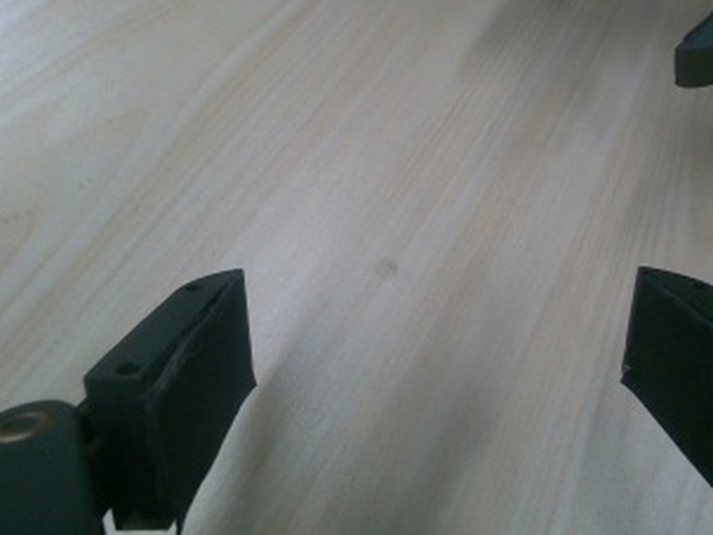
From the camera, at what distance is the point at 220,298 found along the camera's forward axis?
8.5 cm

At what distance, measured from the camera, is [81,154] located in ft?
0.49

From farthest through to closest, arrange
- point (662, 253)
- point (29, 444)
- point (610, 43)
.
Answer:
point (610, 43), point (662, 253), point (29, 444)

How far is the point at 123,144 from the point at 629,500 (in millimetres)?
164

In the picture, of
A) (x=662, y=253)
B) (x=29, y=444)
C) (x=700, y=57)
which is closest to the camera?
(x=29, y=444)

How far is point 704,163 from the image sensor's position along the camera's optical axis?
0.17 m

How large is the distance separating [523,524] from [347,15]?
16.8cm

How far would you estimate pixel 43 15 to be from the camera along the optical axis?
0.17m

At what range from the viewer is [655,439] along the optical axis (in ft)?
0.41

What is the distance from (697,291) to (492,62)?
0.13m

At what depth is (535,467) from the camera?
12.1 centimetres

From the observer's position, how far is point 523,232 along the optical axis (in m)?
0.15

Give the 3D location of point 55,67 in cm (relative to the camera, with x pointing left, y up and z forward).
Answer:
(9.2, 6.1, 16.1)

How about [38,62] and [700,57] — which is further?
[38,62]

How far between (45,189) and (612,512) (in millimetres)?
167

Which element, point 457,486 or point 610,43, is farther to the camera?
point 610,43

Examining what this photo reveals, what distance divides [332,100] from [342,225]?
4.6cm

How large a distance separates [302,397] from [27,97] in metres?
0.12

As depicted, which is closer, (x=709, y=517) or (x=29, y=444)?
(x=29, y=444)

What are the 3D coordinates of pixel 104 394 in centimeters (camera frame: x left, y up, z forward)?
(3.1, -1.6, 6.5)

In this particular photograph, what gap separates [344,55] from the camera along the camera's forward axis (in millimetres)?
173

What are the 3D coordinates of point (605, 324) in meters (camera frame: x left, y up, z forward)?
(-0.070, -0.016, 0.138)

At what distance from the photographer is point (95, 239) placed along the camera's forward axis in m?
0.14
